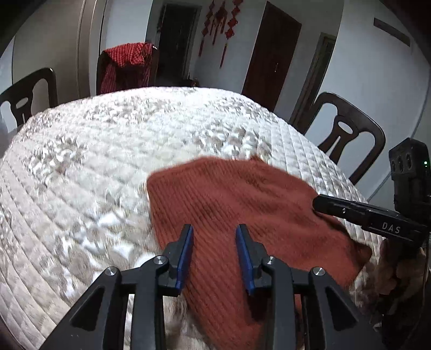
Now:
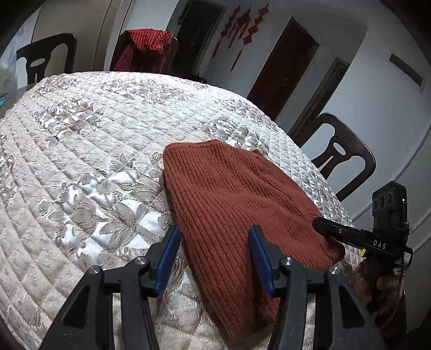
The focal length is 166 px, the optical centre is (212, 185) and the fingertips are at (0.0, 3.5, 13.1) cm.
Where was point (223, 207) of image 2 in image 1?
[220, 240]
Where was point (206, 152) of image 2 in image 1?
[193, 174]
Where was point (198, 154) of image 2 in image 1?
[183, 179]
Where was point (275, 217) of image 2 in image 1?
[284, 239]
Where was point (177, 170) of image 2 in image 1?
[163, 203]
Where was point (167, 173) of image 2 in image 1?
[153, 208]
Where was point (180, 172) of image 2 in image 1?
[166, 205]
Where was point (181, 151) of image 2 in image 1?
[163, 181]
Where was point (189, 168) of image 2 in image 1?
[174, 199]
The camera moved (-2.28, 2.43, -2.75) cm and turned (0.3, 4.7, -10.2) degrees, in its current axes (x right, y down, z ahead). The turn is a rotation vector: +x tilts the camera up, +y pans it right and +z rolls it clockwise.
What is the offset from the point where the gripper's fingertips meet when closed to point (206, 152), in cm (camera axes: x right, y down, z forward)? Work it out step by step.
Match in image 1: (193, 174)
Lens distortion: small
Corrected for the turn = (193, 174) rotated by (-0.3, -4.7, 10.2) degrees = (181, 170)
Parallax in x = 181 - 206 = -25 px
Pixels from centre = 181 - 212 = -31 px
Depth = (focal length * move right - pixels from centre * move ahead) / parallax = (166 * (-2.28) - (-31) * (-2.75)) / (-25) = (-378.48 - 85.25) / (-25) = -463.73 / (-25) = 18.5 cm
Right of the camera = (x - centre x) * depth / focal length = (206 - 212) * 18.5 / 166 = -0.7 cm
Down from the camera = (y - centre y) * depth / focal length = (152 - 185) * 18.5 / 166 = -3.7 cm
From the fingertips = (right, down, depth) - fingertips = (-0.7, -3.7, 18.5) - (0.0, 3.5, 13.1) = (-0.7, -7.2, 5.4) cm
Between the fingers? no
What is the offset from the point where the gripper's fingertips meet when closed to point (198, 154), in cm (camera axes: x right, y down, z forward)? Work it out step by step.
Match in image 1: (183, 179)
Lens distortion: small
Corrected for the turn = (183, 179) rotated by (-0.3, -4.7, 10.2) degrees = (170, 173)
Parallax in x = 170 - 198 = -28 px
Pixels from centre = 170 - 212 = -42 px
Depth = (focal length * move right - pixels from centre * move ahead) / parallax = (166 * (-2.28) - (-42) * (-2.75)) / (-28) = (-378.48 - 115.5) / (-28) = -493.98 / (-28) = 17.6 cm
Right of the camera = (x - centre x) * depth / focal length = (198 - 212) * 17.6 / 166 = -1.5 cm
Down from the camera = (y - centre y) * depth / focal length = (154 - 185) * 17.6 / 166 = -3.3 cm
From the fingertips = (right, down, depth) - fingertips = (-1.5, -3.3, 17.6) - (0.0, 3.5, 13.1) = (-1.5, -6.8, 4.5) cm
Between the fingers? no
